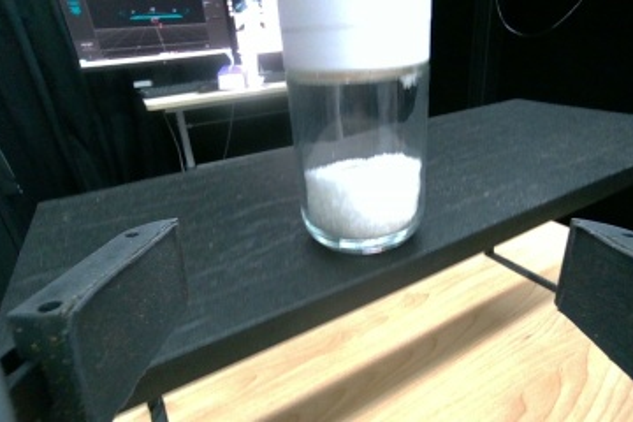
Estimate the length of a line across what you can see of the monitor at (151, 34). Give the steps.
Real span ≈ 61.4 cm
Edges: (71, 34), (232, 34)
Span in the image = 232 - 71 = 161 px
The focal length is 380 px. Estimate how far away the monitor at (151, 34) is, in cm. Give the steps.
Distance = focal length · real span / span in the image = 380 · 61.4 / 161 = 144.9 cm
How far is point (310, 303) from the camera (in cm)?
15.2
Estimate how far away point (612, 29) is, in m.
1.088
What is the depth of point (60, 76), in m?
1.644
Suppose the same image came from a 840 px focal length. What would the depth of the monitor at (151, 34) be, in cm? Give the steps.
Distance = focal length · real span / span in the image = 840 · 61.4 / 161 = 320.3 cm
